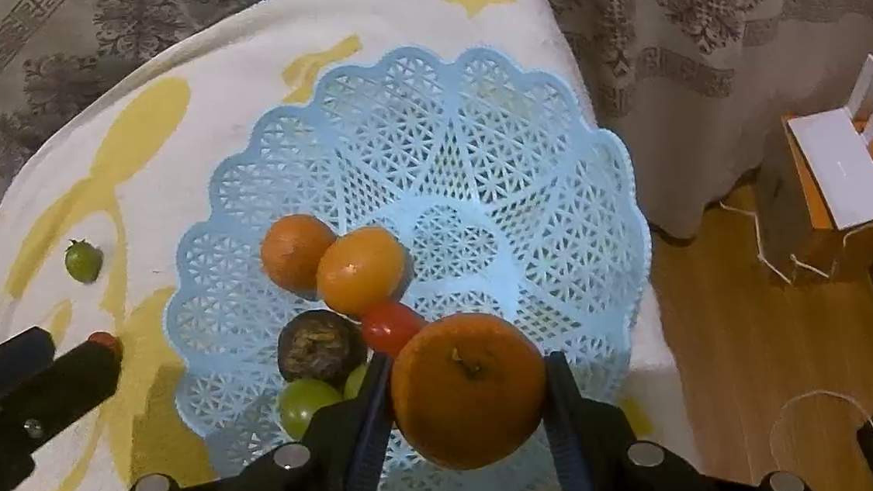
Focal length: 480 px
real distance the red tomato located at 389,325 to the light blue lattice basket located at 510,202:
0.081 metres
the orange located at 471,377 aperture needed:
0.036 metres
measured distance the dark round fruit located at 320,346 to the orange located at 471,377:
0.120 metres
